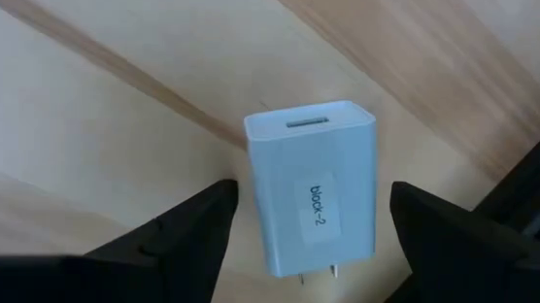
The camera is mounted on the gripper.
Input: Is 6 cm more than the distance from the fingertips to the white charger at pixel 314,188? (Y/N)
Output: Y
